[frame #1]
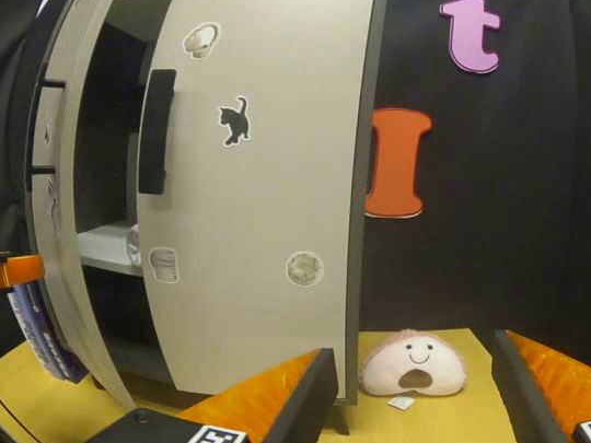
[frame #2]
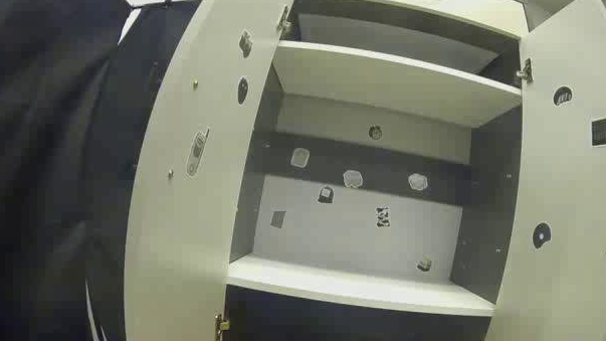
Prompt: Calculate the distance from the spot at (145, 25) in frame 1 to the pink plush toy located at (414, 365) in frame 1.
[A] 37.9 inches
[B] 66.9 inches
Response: [A]

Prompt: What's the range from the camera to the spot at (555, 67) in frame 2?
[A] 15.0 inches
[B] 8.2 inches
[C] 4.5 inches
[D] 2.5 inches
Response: [A]

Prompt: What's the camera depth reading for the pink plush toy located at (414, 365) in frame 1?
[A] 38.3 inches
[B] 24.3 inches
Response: [B]

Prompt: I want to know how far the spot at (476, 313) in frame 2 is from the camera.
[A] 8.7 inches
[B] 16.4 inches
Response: [B]

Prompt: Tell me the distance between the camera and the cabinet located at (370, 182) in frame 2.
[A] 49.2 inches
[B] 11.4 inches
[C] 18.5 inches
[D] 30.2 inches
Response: [D]

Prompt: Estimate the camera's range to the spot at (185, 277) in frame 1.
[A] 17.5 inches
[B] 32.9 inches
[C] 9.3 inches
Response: [A]

